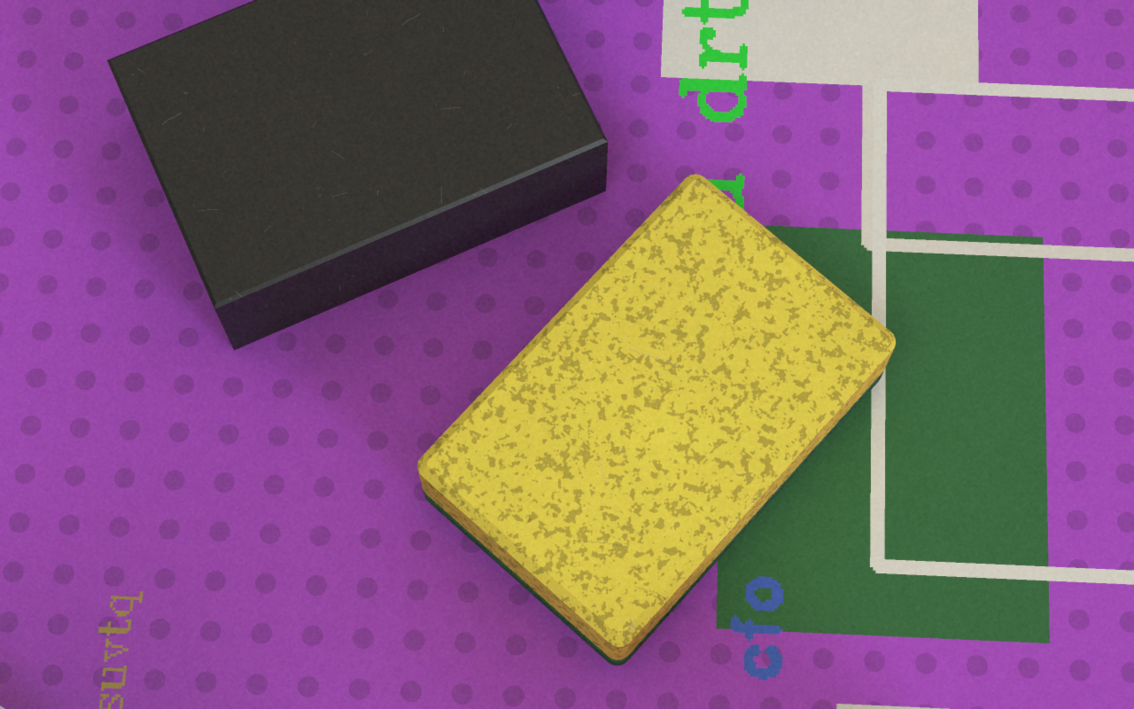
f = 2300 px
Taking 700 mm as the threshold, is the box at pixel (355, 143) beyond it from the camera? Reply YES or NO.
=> NO
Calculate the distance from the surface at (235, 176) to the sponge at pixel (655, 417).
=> 100 mm
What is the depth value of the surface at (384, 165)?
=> 478 mm
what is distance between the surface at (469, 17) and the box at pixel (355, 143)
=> 37 mm
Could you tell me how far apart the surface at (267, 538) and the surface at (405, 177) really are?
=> 81 mm
